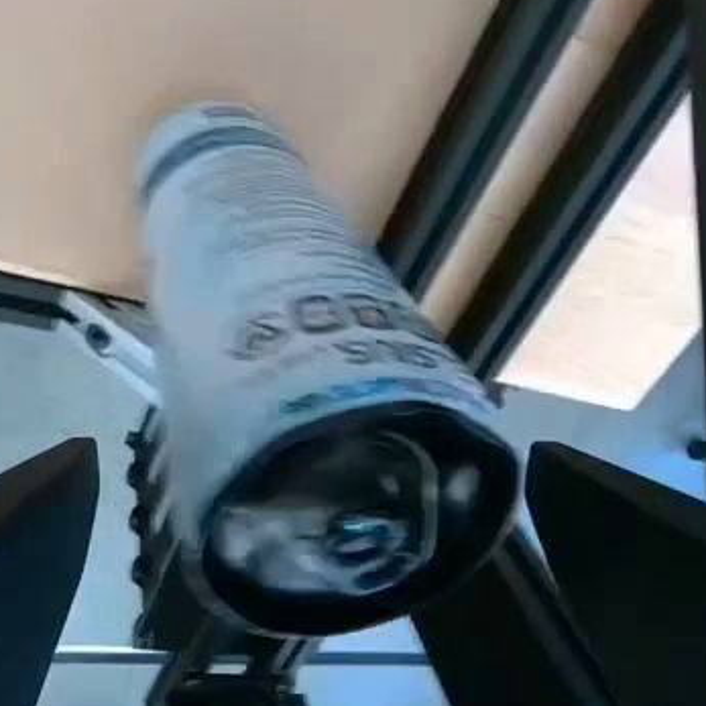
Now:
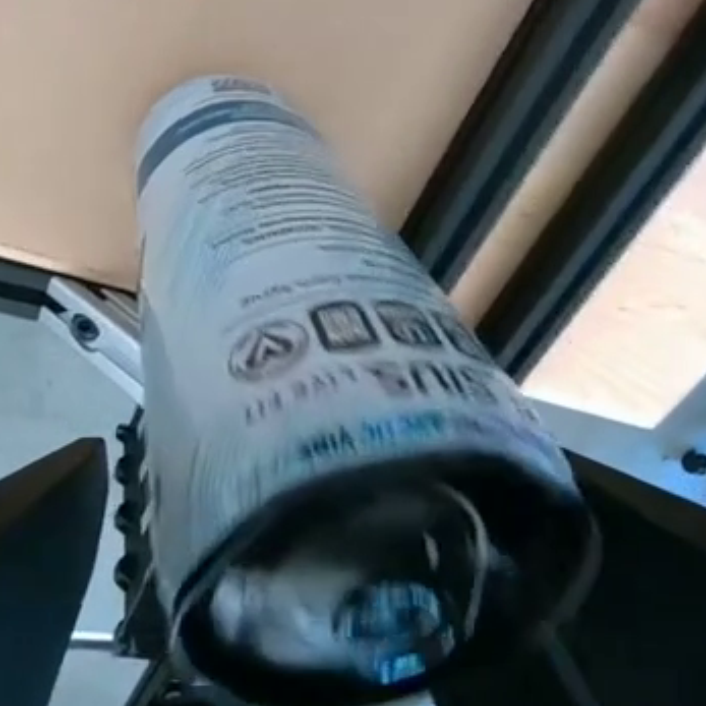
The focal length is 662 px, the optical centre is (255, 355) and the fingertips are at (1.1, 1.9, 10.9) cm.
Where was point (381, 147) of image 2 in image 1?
[357, 161]
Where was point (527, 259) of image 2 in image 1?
[498, 259]
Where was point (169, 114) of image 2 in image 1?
[168, 139]
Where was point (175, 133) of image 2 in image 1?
[175, 156]
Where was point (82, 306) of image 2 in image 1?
[95, 316]
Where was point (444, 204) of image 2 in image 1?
[417, 212]
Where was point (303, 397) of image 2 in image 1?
[286, 369]
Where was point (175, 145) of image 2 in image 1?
[175, 167]
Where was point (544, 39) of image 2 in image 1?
[499, 59]
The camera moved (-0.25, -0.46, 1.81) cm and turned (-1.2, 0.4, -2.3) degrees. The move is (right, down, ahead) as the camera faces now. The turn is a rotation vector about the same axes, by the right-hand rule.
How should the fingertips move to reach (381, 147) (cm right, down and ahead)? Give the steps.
Same point in image 1: (357, 161)
Lens distortion: small
With the camera's turn undone = (357, 161) rotated by (1.2, -0.4, 2.3) degrees = (361, 150)
Parallax in x = 361 - 381 = -20 px
Pixels from centre = 361 - 255 = 106 px
Depth = (focal length × move right - pixels from centre × move ahead) / parallax = (662 × (-0.25) - 106 × 1.81) / (-20) = (-165.5 - 191.86) / (-20) = -357.36 / (-20) = 17.9 cm
Right of the camera = (x - centre x) × depth / focal length = (381 - 255) × 17.9 / 662 = 3.4 cm
Down from the camera = (y - centre y) × depth / focal length = (147 - 355) × 17.9 / 662 = -5.6 cm
From the fingertips = (right, down, depth) - fingertips = (3.4, -5.6, 17.9) - (1.1, 1.9, 10.9) = (2.3, -7.5, 7.0) cm
Would the fingertips close on that exact spot? no
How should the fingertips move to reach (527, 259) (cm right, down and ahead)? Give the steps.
Same point in image 1: (498, 259)
Lens distortion: small
With the camera's turn undone = (498, 259) rotated by (1.2, -0.4, 2.3) degrees = (497, 255)
Parallax in x = 497 - 527 = -30 px
Pixels from centre = 497 - 255 = 242 px
Depth = (focal length × move right - pixels from centre × move ahead) / parallax = (662 × (-0.25) - 242 × 1.81) / (-30) = (-165.5 - 438.02) / (-30) = -603.52 / (-30) = 20.1 cm
Right of the camera = (x - centre x) × depth / focal length = (527 - 255) × 20.1 / 662 = 8.3 cm
Down from the camera = (y - centre y) × depth / focal length = (259 - 355) × 20.1 / 662 = -2.9 cm
From the fingertips = (right, down, depth) - fingertips = (8.3, -2.9, 20.1) - (1.1, 1.9, 10.9) = (7.2, -4.8, 9.2) cm
Would the fingertips close on that exact spot? no
